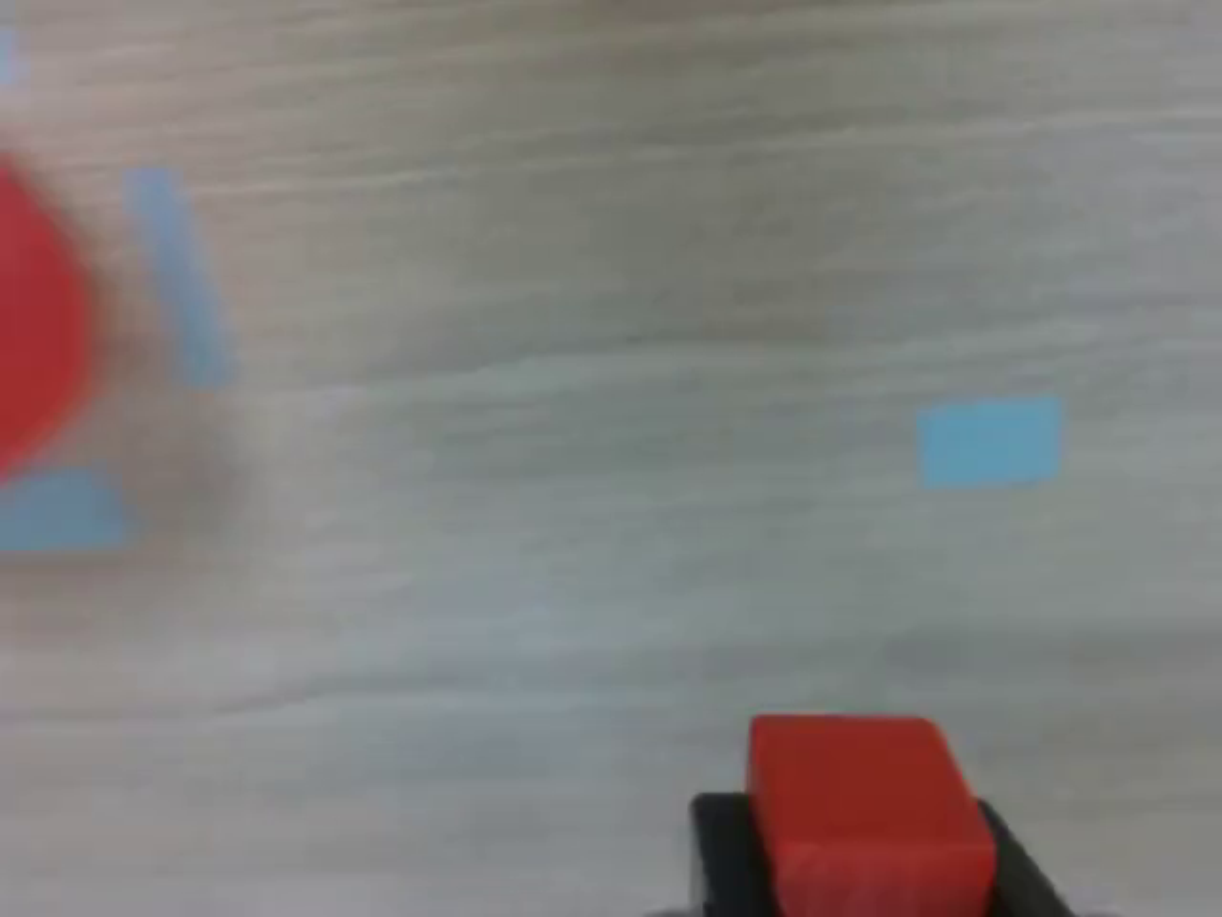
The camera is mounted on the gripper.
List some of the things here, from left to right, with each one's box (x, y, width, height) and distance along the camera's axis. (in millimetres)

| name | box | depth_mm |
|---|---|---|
| blue tape piece | [0, 470, 132, 82] | 257 |
| blue tape piece | [126, 168, 109, 222] | 225 |
| blue tape piece | [918, 397, 146, 92] | 241 |

